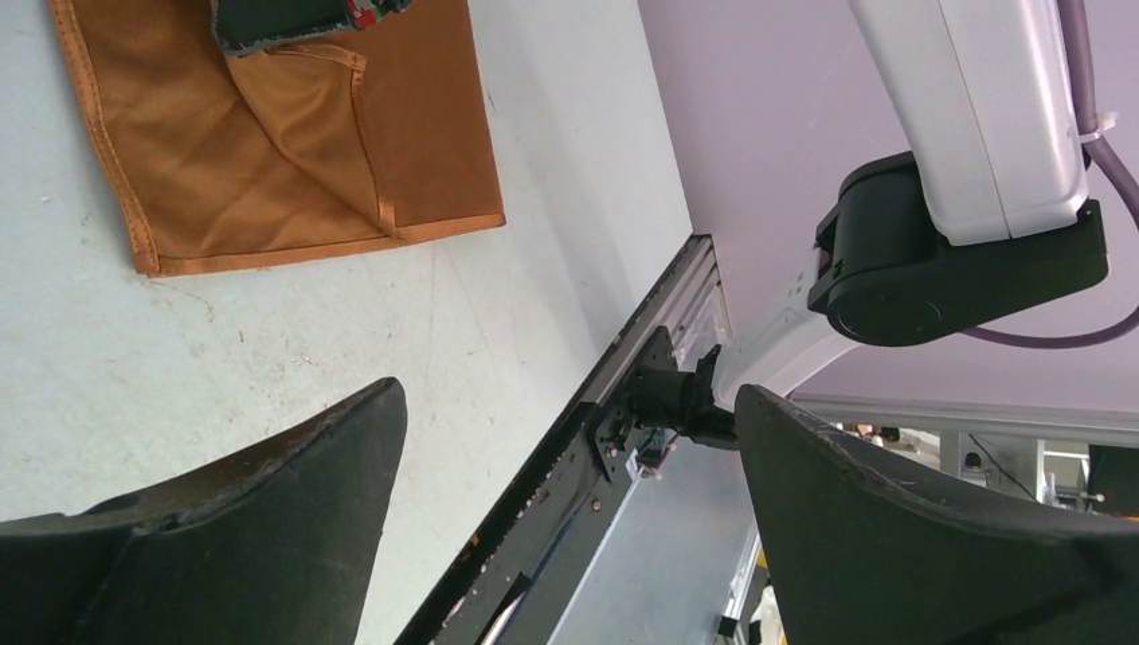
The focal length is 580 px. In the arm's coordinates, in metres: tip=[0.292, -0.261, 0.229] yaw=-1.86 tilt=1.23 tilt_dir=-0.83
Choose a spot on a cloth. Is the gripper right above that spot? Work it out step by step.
Cloth: pixel (294, 153)
Going straight down, the gripper lands at: (186, 379)
Gap right in the image ≈ 0.048 m
Gap up in the image ≈ 0.123 m
Image right, in the arm's axes = (cos(yaw), sin(yaw)) = (cos(-1.86), sin(-1.86)) = (-0.285, -0.958)
Image up, in the arm's axes = (-sin(yaw), cos(yaw)) = (0.958, -0.285)
Move = gap right * image right + gap up * image up = 0.048 * (-0.285, -0.958) + 0.123 * (0.958, -0.285) = (0.104, -0.081) m
Target = tip + move = (0.292, -0.261) + (0.104, -0.081) = (0.396, -0.342) m
Distance to move = sqrt(0.104^2 + (-0.081)^2) = 0.132 m
Lined up (within 0.02 m)? 0.132 >= 0.02, so no
